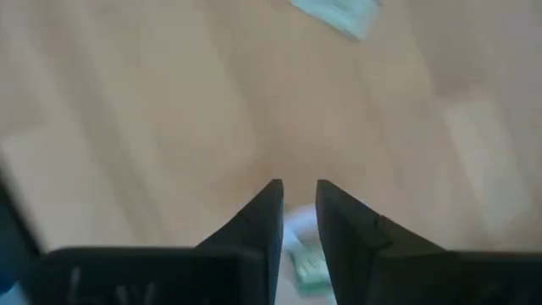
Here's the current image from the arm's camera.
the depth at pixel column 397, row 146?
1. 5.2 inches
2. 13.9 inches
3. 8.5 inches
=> 3. 8.5 inches
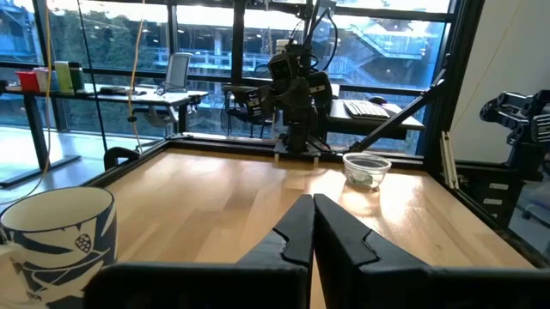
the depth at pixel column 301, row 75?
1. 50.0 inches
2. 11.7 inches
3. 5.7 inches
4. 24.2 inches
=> 4. 24.2 inches
